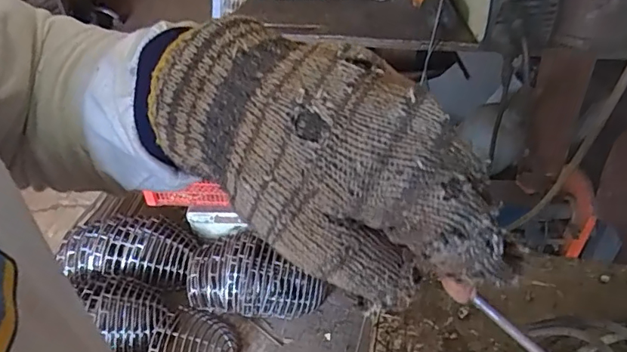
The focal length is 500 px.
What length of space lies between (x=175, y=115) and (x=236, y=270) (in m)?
1.267

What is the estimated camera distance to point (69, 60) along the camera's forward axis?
0.285 m

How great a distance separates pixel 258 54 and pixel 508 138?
1.190 meters

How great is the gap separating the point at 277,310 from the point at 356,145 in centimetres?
131.5

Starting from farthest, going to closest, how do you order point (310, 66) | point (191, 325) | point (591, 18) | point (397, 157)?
point (191, 325) > point (591, 18) > point (310, 66) > point (397, 157)

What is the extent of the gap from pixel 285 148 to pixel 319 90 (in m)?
0.027

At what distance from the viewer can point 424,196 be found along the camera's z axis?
0.601 feet

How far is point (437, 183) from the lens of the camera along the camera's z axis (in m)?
0.183

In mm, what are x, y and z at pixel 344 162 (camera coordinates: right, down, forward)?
(12, -5, 184)

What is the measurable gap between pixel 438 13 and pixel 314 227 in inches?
41.03

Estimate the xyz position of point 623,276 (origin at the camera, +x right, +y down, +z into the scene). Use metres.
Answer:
(0.276, 0.089, 0.444)

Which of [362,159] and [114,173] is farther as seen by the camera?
[114,173]

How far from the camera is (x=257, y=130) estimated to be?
0.638ft

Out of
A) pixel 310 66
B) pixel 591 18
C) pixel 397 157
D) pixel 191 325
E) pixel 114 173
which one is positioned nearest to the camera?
pixel 397 157

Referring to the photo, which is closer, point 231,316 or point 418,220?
point 418,220

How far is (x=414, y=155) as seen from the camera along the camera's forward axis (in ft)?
0.600

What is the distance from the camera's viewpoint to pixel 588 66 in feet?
3.630

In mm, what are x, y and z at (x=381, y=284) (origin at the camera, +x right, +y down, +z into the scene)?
(29, 45, 209)

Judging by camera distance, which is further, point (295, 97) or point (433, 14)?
point (433, 14)

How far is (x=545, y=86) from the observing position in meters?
1.174

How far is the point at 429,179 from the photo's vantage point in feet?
0.599

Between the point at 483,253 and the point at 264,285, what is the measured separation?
4.132 feet

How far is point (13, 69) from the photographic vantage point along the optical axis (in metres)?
0.271
